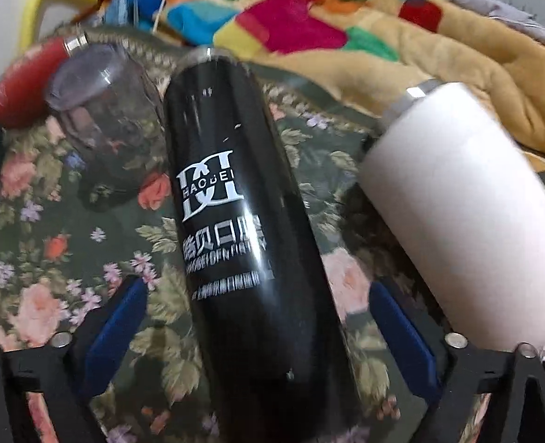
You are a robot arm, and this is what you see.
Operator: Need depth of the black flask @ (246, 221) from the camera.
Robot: Approximately 0.108 m
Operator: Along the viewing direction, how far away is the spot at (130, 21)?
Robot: Approximately 0.383 m
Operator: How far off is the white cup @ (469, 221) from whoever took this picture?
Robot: Approximately 0.099 m
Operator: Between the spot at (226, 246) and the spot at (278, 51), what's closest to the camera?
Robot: The spot at (226, 246)
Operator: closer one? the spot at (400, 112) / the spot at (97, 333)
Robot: The spot at (97, 333)
